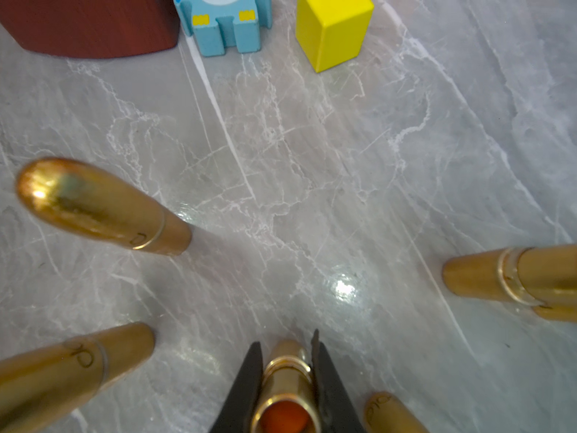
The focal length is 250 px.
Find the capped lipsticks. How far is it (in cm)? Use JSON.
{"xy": [50, 377], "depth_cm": 6.2}
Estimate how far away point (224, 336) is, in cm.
11.4
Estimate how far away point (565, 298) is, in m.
0.073
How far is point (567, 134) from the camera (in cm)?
14.3
